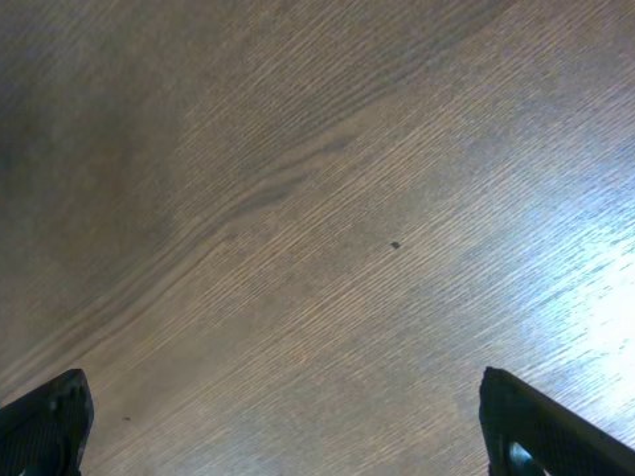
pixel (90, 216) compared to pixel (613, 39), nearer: pixel (613, 39)
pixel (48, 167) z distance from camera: 28.7 centimetres
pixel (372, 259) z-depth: 27.7 centimetres
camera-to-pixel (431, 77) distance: 26.1 centimetres
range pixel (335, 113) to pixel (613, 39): 15.6 centimetres
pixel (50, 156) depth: 28.6 centimetres
